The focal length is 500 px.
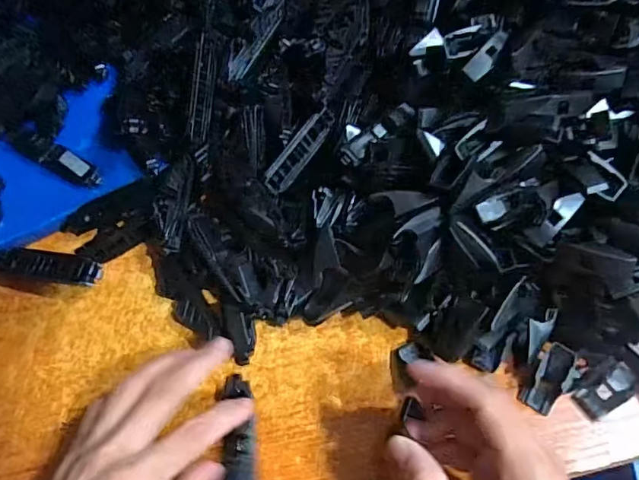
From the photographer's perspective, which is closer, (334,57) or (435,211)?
(435,211)

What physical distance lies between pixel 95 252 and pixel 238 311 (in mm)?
119

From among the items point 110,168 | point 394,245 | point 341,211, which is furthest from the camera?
point 110,168

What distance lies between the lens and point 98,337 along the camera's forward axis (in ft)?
1.070

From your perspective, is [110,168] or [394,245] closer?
[394,245]

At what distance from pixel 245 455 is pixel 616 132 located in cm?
30.3

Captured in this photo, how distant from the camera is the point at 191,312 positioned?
0.324 meters

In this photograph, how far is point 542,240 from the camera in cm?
31.1

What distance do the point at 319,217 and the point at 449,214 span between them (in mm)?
83

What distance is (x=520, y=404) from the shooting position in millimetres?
307

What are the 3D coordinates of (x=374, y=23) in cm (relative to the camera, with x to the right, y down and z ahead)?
(4.5, -17.6, 40.9)

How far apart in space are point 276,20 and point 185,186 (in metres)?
0.142

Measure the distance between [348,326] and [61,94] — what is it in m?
0.288

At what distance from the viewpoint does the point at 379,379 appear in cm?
31.4

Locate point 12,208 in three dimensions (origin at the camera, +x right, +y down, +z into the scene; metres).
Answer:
(-0.219, -0.023, 0.352)

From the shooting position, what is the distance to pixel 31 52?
401 millimetres

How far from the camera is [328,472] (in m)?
0.289

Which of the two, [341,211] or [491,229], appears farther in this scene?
[341,211]

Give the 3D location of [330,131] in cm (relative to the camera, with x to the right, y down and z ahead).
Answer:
(0.8, -7.9, 36.2)

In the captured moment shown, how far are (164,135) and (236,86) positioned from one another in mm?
64

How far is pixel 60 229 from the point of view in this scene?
35.9 centimetres

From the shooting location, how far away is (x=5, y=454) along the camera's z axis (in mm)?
290

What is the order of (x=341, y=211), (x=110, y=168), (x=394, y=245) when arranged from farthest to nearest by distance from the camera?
(x=110, y=168), (x=341, y=211), (x=394, y=245)
